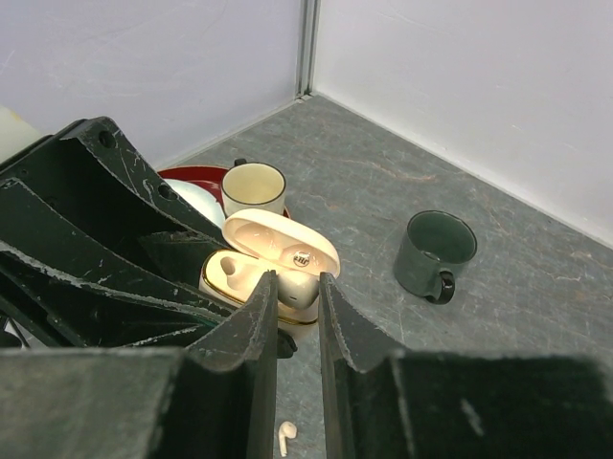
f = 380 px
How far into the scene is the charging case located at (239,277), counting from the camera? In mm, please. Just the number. 154
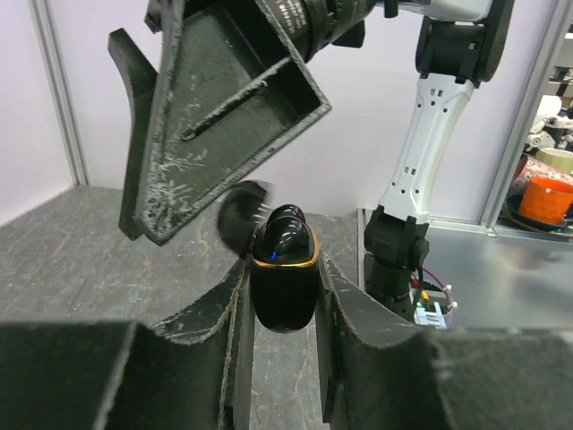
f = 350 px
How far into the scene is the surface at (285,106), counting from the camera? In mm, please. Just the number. 138
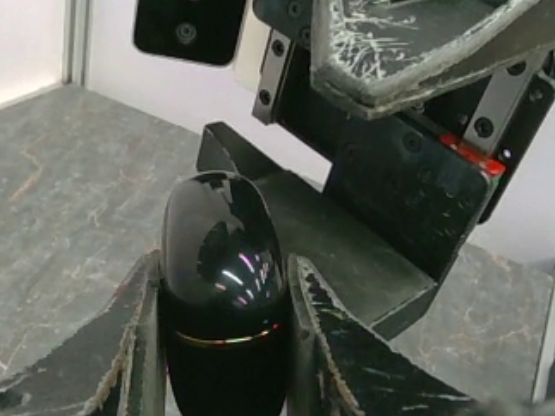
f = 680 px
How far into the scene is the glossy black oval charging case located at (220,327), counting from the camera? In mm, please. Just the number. 117
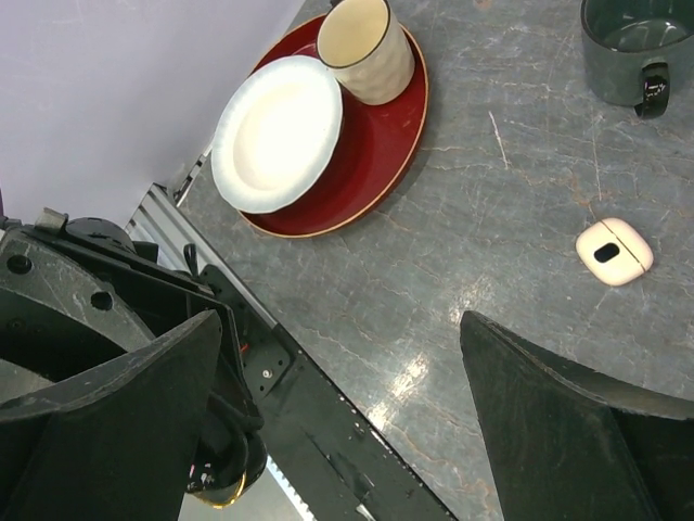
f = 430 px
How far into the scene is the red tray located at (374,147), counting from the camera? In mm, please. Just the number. 500
